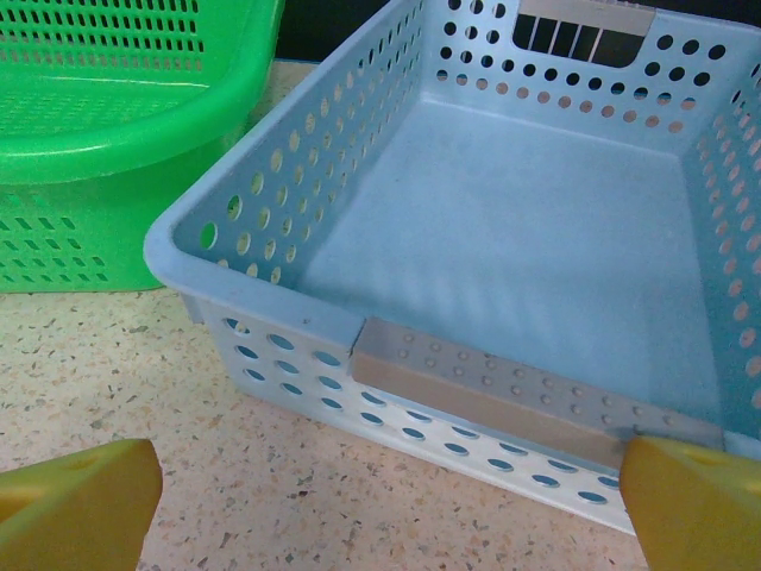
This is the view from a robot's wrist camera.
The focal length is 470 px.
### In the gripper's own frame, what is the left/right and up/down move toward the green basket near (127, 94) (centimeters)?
Left 18.0 cm, then up 5.2 cm

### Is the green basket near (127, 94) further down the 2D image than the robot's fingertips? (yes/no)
No

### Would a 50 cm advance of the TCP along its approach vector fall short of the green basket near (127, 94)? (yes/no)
No

